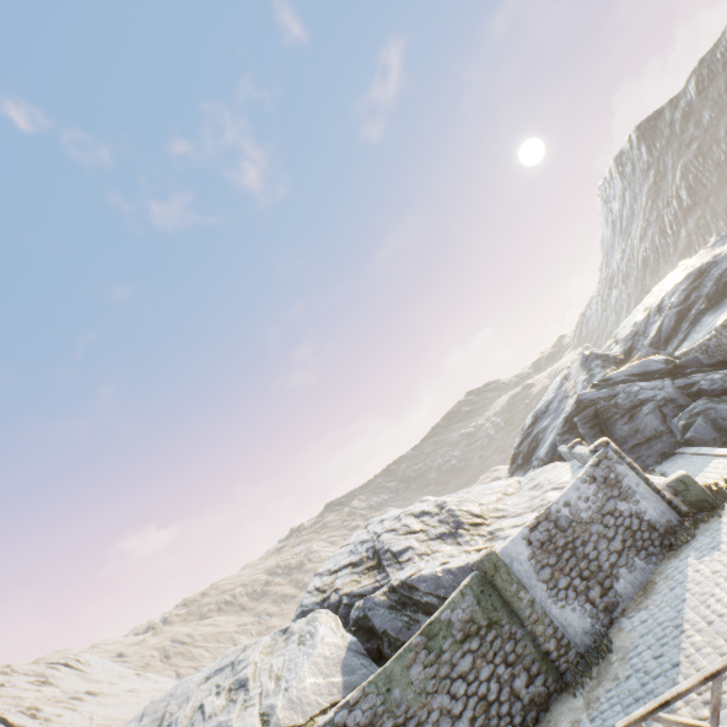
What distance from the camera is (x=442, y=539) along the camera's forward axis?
1789 cm

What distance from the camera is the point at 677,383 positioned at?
65.3ft

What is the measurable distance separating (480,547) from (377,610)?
179 inches

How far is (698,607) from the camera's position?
8.45 m

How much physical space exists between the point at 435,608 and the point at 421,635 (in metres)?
2.65

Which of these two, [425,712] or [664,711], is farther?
[425,712]

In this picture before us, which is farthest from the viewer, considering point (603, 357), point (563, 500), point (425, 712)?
point (603, 357)

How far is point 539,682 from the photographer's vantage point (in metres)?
9.21

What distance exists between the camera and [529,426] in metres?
32.1

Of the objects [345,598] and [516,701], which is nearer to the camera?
[516,701]

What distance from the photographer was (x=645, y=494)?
12.2 m

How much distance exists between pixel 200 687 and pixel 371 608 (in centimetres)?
618

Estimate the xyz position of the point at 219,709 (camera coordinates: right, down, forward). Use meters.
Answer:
(-4.00, 9.59, 10.55)

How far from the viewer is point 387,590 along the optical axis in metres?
13.2

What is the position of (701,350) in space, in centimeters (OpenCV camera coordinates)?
(1770, -61, 2086)

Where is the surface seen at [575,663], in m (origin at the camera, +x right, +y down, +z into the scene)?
(5.12, 7.30, 9.39)

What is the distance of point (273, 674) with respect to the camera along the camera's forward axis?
11122 millimetres

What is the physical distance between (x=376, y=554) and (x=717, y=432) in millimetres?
16050

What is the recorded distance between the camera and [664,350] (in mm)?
26796

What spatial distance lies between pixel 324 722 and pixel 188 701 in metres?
6.89

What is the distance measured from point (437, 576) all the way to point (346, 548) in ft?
37.3

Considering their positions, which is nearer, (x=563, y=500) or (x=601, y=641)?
(x=601, y=641)

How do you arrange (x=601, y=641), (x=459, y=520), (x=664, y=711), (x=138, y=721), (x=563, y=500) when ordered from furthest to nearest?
(x=459, y=520)
(x=138, y=721)
(x=563, y=500)
(x=601, y=641)
(x=664, y=711)
